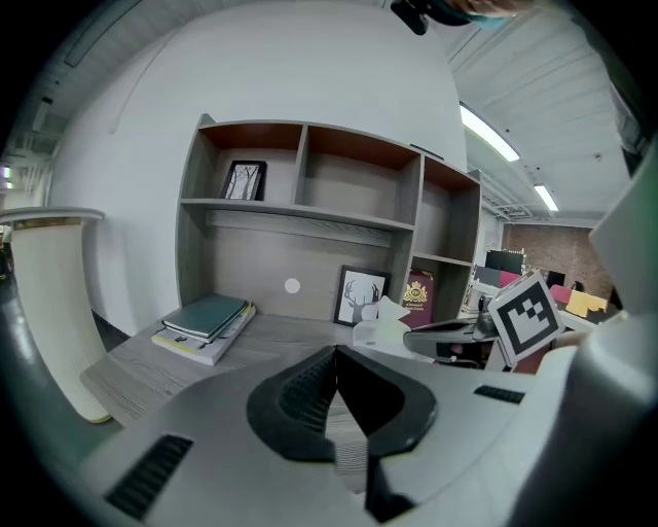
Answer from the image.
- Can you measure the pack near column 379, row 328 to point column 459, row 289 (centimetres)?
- 41.6 cm
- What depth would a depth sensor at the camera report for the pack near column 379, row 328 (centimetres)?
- 22.2 cm
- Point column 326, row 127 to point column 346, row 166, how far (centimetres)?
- 15.4 cm
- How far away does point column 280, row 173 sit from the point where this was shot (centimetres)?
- 42.0 cm
